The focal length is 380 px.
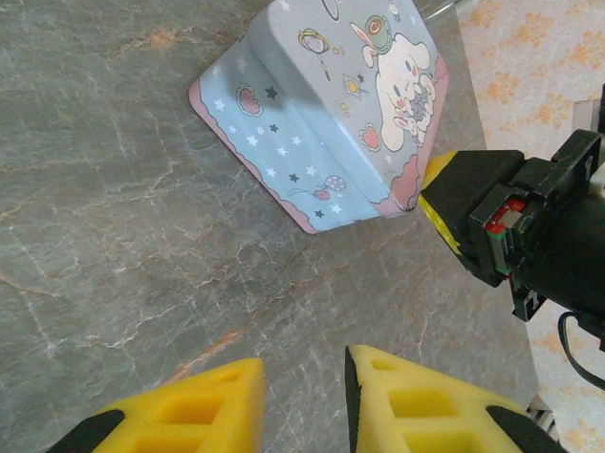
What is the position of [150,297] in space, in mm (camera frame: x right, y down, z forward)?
(-71, 33, 175)

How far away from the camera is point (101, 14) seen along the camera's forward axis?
185 millimetres

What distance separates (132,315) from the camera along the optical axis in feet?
0.550

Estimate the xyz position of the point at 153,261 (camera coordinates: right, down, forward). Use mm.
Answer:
(-72, 17, 180)

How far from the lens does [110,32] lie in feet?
0.612

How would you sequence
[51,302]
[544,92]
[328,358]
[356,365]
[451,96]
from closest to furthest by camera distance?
1. [356,365]
2. [51,302]
3. [328,358]
4. [451,96]
5. [544,92]

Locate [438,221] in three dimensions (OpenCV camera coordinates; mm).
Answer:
(81, -3, 223)

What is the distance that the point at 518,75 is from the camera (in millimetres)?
627

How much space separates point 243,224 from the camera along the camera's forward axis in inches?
8.77

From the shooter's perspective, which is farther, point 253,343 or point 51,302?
point 253,343

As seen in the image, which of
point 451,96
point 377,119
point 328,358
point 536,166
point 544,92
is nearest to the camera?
point 536,166

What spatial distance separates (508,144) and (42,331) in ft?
2.266

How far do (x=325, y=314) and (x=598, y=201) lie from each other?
6.52 inches

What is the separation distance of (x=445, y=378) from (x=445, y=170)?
0.178 meters

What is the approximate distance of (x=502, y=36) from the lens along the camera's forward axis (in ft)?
2.115

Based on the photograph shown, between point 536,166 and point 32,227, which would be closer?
point 32,227

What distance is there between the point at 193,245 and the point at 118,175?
5.0 cm

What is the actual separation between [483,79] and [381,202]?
58.8cm

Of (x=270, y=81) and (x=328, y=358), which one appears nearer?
(x=270, y=81)

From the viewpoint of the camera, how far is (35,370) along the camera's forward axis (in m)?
0.139

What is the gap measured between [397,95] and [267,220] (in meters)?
0.111

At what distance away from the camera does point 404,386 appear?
0.227 feet

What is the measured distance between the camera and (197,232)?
200 millimetres
